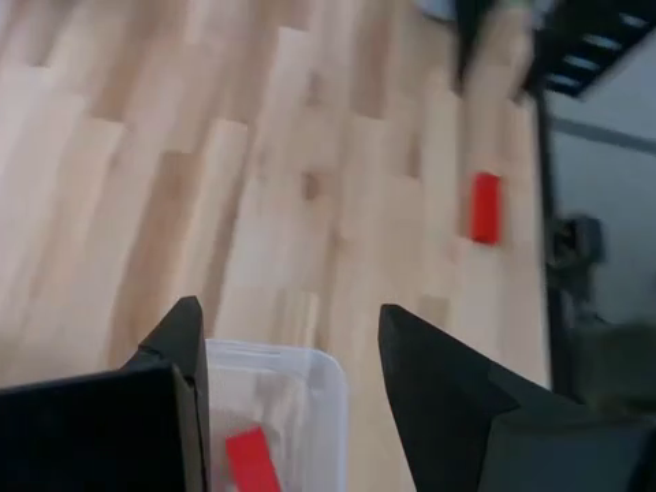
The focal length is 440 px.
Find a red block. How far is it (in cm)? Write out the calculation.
Pixel: (253, 469)
Opposite edges: (231, 470), (270, 459)
Size in pixels = √((270 - 231)² + (470 - 459)²) = 41 px
Actual size ≈ 3.0 cm
Distance = focal length × actual size / size in pixels = 440 × 3.0 / 41 = 32.2 cm
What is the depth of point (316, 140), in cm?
46.4
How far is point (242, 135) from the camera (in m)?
0.451
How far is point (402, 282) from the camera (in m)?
0.424
